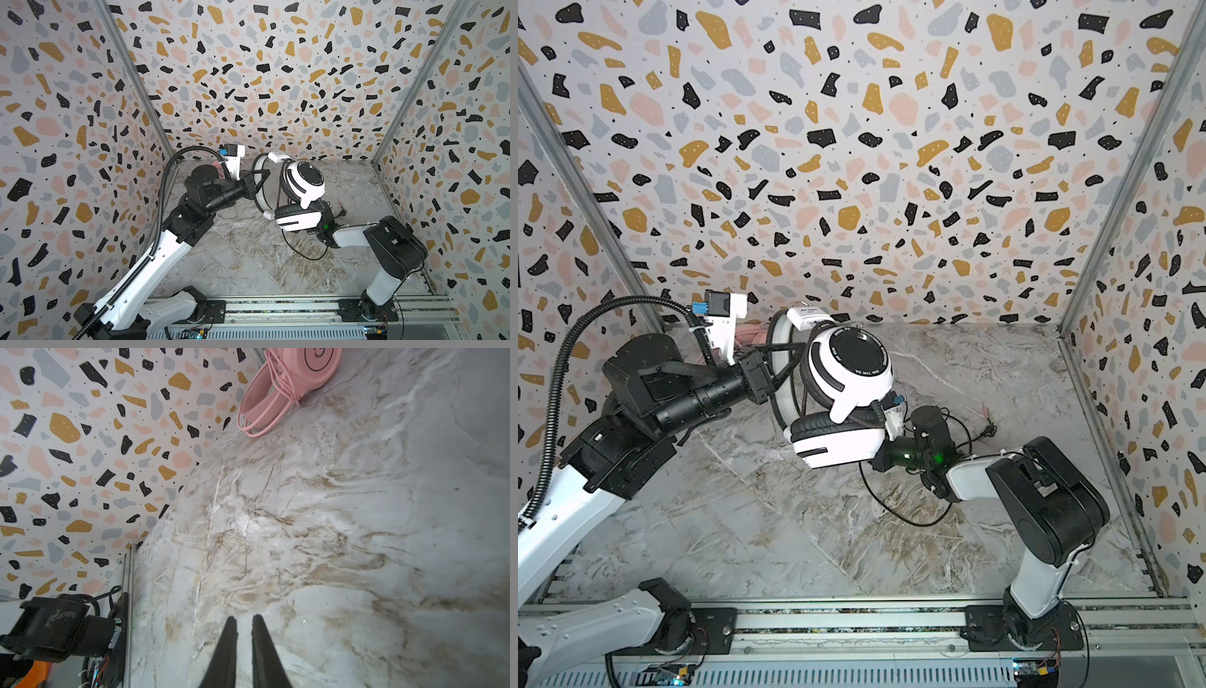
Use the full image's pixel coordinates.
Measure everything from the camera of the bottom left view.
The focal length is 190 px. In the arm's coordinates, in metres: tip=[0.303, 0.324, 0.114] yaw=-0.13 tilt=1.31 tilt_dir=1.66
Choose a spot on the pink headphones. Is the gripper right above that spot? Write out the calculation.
Pink headphones: at (283, 386)
Where the gripper would land: (322, 655)
Gap right in the picture: about 0.063 m (as if seen from straight overhead; perspective puts the point's pixel left of the landing spot)
Gap up in the picture: about 0.329 m
Picture right, in the arm's axes = (cos(yaw), sin(yaw)) = (cos(-0.13), sin(-0.13)) = (0.992, -0.130)
Picture up, in the arm's axes = (-sin(yaw), cos(yaw)) = (0.130, 0.992)
Move = gap right * picture right + gap up * picture up = 0.063 * (0.992, -0.130) + 0.329 * (0.130, 0.992) = (0.105, 0.318) m
Goal = tip + move = (0.303, 0.324) + (0.105, 0.318) = (0.408, 0.642) m
Length of the move = sqrt(0.105^2 + 0.318^2) = 0.335 m
Lined up (within 0.02 m)? 0.335 >= 0.02, so no
